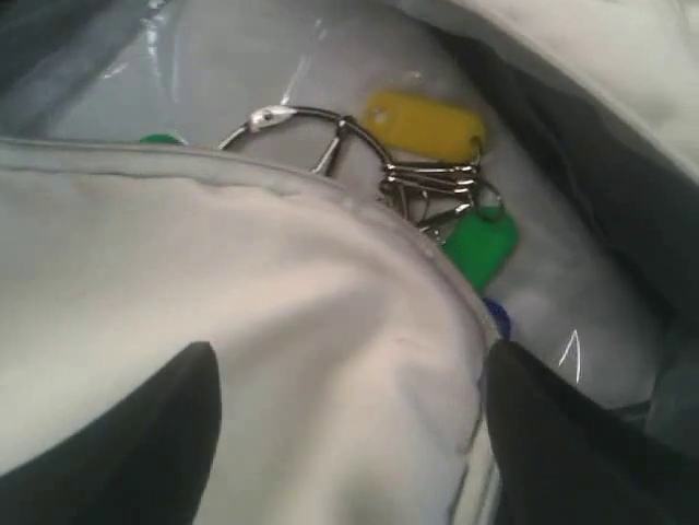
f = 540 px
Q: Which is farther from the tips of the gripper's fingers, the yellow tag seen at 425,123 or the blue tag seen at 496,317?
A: the yellow tag
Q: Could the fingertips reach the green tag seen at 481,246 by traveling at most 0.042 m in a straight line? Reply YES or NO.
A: NO
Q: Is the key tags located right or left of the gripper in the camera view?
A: right
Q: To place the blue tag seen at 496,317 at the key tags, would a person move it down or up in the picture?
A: up
